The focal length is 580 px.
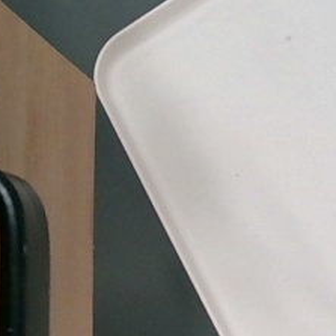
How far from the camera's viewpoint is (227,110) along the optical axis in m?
0.417

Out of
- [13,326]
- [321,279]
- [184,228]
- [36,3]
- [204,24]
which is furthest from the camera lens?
[36,3]

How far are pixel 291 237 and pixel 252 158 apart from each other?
0.061m

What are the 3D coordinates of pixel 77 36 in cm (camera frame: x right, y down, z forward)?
(-6.8, -9.9, 47.0)

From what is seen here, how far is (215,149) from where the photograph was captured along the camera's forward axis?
0.413 metres

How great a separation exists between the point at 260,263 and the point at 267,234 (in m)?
0.020

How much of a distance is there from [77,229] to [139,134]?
0.195 metres

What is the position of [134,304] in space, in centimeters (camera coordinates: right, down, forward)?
(-2.4, 9.8, 41.1)

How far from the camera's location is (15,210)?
0.140 m

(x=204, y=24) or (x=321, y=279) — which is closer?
(x=321, y=279)

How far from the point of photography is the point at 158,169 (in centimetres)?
42.3

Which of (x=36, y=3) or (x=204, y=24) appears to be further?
(x=36, y=3)

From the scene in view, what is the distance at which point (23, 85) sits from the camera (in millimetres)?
221

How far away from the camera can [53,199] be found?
230mm

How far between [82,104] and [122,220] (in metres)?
0.173

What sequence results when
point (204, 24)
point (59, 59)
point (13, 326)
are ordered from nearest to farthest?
point (13, 326)
point (59, 59)
point (204, 24)

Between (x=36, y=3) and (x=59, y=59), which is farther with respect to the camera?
(x=36, y=3)

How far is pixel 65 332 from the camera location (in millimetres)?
222

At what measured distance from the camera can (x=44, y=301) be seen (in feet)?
0.452

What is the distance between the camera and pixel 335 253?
1.220 feet

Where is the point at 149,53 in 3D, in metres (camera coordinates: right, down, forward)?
(-0.012, -0.083, 0.445)

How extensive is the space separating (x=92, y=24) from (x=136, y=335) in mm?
237
